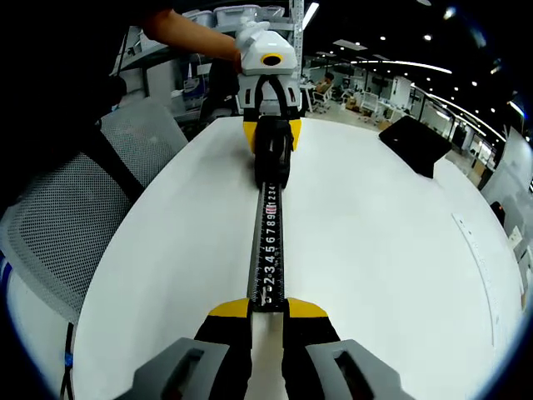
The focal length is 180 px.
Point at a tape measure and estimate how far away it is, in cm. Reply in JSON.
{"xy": [269, 285], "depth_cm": 12.5}
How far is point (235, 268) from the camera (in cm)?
15.2
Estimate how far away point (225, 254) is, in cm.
16.2
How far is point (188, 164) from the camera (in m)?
0.29
